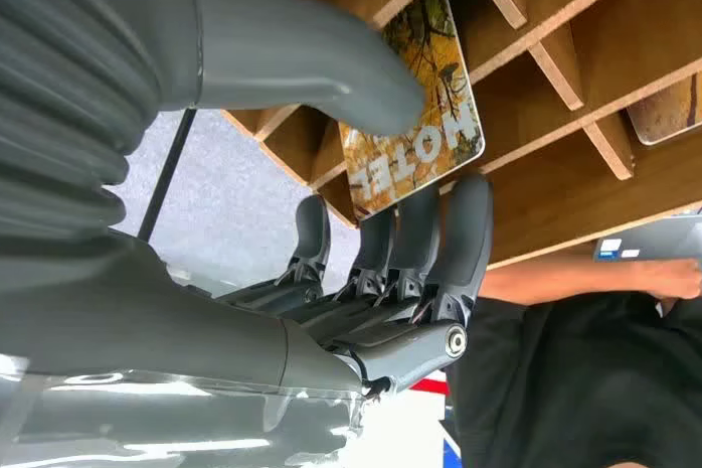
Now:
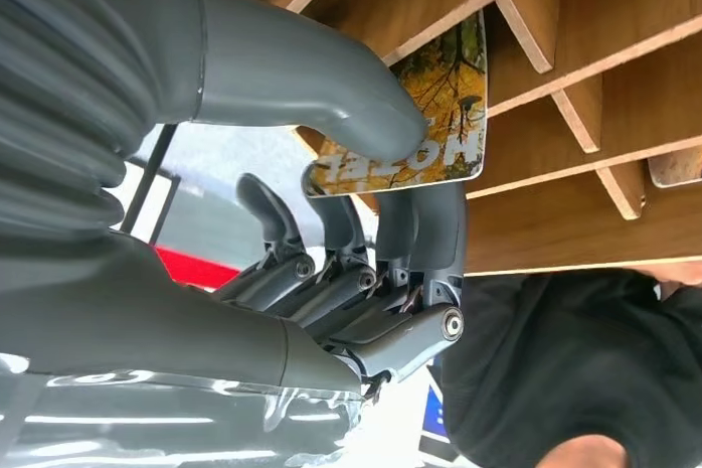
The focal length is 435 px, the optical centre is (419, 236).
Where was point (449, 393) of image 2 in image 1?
[466, 440]
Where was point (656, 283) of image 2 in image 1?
[656, 302]
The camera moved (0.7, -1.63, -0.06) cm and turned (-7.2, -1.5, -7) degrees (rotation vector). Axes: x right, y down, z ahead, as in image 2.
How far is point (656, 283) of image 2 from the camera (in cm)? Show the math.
In image 1: (656, 302)
Lens distortion: small
Without the rotation = (656, 302) rotated by (7.2, 1.5, 7) degrees = (661, 276)
Parallax in y = 276 - 283 = -7 px, too small to triangulate
Depth by eye: about 70.6 cm
